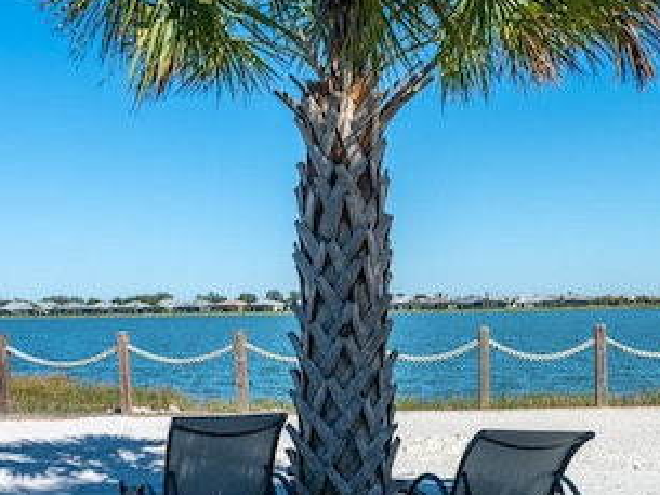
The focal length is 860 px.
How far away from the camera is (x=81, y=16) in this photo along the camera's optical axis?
5103mm

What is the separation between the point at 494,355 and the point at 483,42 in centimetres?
3373

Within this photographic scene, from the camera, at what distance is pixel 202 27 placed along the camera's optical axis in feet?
15.4

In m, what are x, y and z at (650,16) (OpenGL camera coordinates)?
(1.99, 1.44, -5.31)

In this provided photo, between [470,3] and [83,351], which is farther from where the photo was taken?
[83,351]

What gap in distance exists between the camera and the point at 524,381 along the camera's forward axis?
22.8 metres

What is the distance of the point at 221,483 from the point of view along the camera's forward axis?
198 inches

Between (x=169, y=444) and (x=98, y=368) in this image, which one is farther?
(x=98, y=368)

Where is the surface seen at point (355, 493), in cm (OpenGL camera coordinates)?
(14, -134, -462)

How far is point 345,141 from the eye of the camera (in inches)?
186

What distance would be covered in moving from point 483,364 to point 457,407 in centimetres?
93

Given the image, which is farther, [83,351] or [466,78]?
[83,351]

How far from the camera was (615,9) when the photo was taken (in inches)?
178

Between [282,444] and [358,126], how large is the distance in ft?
18.5

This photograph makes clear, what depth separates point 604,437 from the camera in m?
9.32

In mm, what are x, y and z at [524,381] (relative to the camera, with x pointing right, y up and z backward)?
(5280, -3632, -22849)

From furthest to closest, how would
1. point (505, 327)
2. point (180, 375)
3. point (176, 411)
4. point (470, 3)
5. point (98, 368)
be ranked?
point (505, 327)
point (98, 368)
point (180, 375)
point (176, 411)
point (470, 3)

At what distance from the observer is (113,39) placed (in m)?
5.22

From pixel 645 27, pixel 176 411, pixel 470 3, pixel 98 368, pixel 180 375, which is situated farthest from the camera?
pixel 98 368

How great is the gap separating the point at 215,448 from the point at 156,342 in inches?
2053

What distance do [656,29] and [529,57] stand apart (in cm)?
85

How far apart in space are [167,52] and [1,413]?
9506mm

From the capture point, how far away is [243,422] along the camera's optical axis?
197 inches
